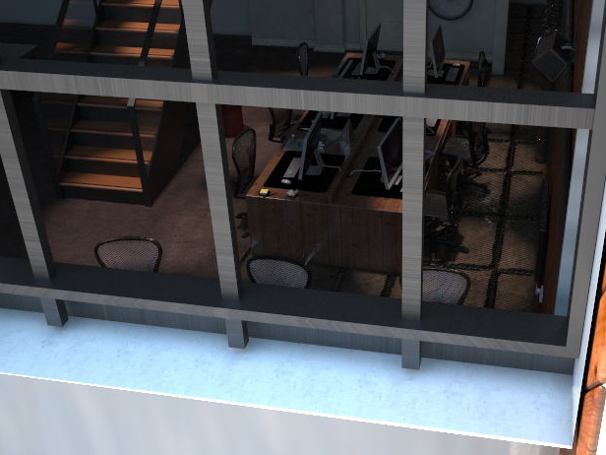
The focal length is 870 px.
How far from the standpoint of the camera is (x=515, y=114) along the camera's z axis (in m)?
2.34

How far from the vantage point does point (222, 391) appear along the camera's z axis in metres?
2.96

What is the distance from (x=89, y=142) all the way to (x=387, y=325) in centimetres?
860

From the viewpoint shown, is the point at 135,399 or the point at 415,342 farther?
the point at 135,399

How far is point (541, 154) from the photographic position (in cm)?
1074

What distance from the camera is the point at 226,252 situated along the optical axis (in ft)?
9.48

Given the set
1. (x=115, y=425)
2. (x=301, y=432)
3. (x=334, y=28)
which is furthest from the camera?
(x=334, y=28)

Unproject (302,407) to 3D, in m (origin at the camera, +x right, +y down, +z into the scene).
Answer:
(0.00, 0.59, 2.87)

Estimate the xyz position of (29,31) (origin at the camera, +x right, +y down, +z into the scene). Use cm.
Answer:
(-484, -348, 1595)

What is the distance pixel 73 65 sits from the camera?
8.93 feet

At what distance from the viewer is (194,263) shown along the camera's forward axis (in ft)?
30.6

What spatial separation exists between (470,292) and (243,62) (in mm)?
6983

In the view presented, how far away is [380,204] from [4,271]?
5806mm

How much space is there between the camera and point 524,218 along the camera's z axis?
383 inches

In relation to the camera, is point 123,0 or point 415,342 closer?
point 415,342

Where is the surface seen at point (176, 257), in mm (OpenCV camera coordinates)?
(-1343, 322, 9438)

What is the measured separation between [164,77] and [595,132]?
1.24m

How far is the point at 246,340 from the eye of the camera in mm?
3107

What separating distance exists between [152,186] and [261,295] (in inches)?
301

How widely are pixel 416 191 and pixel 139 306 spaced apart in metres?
1.08

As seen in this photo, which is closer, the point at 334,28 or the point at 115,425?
the point at 115,425

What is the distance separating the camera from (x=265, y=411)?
12.2 feet

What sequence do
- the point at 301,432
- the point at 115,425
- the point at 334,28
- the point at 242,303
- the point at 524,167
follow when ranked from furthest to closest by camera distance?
the point at 334,28
the point at 524,167
the point at 115,425
the point at 301,432
the point at 242,303
